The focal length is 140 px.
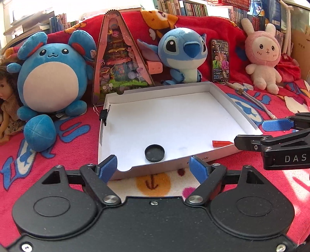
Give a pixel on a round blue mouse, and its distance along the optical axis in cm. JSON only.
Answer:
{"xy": [50, 77], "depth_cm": 24.9}

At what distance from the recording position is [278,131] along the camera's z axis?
268 mm

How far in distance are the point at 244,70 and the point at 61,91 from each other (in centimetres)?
63.2

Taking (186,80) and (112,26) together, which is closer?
(112,26)

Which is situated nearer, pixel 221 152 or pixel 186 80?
pixel 221 152

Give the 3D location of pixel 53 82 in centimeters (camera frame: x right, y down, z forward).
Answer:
(-22.3, -8.8, 25.6)

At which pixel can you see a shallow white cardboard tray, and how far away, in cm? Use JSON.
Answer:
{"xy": [219, 95], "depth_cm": 36.2}

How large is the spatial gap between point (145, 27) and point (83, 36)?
19.5 centimetres

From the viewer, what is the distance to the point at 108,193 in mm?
63

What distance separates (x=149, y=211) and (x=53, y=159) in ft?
0.871

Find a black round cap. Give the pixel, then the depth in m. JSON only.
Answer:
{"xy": [154, 152], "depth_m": 0.241}

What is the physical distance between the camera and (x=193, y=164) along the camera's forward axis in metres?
0.125

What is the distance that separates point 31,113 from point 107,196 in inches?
13.81

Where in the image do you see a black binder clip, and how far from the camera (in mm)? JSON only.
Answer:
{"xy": [105, 114], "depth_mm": 278}

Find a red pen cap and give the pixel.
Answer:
(221,143)

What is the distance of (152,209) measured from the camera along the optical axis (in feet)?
0.178

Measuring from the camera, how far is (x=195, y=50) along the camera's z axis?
327 millimetres

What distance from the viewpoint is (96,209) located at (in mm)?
50

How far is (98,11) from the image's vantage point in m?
0.441

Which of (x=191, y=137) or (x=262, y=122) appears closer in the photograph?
(x=191, y=137)

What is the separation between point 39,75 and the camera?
0.231m

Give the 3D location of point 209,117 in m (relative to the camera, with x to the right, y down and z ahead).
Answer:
(0.129, -0.011, 0.318)

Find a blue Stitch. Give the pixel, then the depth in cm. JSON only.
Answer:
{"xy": [184, 52], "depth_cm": 32.9}
